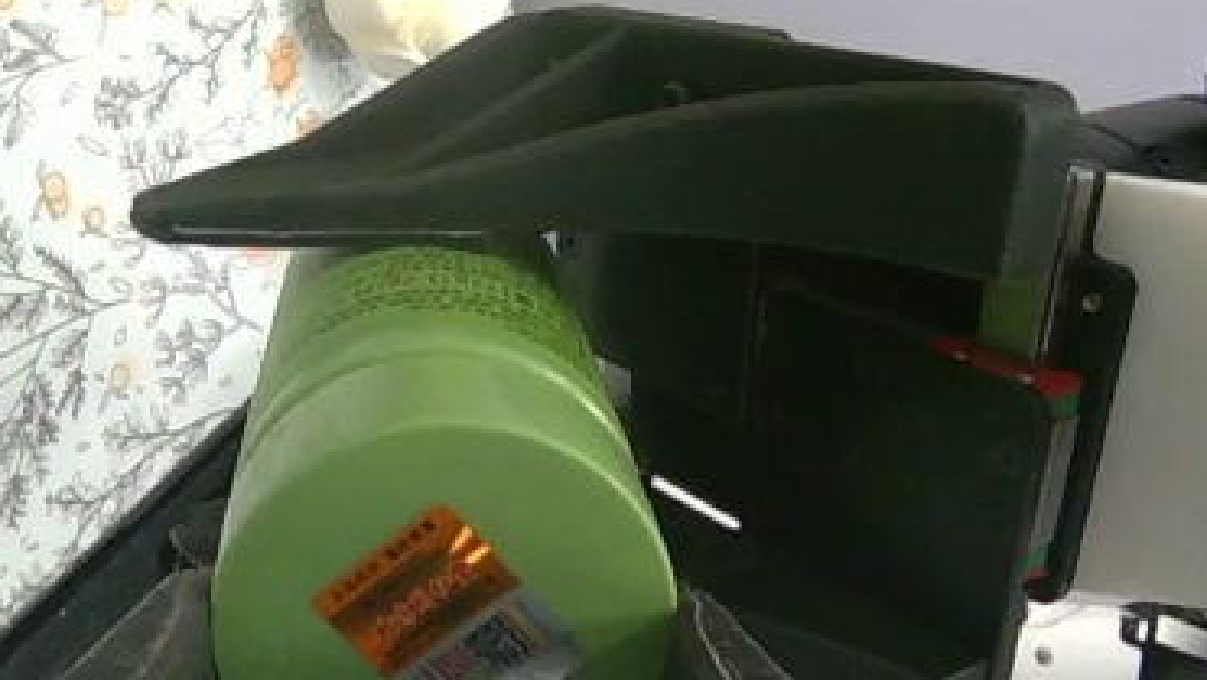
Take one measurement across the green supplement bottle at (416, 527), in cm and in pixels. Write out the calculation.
True span: about 4.3 cm
Edge pixels: (226, 527), (655, 527)
Span in the image = 655 - 226 = 429 px
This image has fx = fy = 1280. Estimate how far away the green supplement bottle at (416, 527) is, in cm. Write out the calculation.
Depth = focal length * true span / span in the image = 1280 * 4.3 / 429 = 12.8 cm
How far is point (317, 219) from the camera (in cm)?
17.5
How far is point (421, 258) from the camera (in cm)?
16.9
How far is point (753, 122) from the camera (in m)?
0.158
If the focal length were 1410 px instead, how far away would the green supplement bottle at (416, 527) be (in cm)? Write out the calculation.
Depth = focal length * true span / span in the image = 1410 * 4.3 / 429 = 14.1 cm
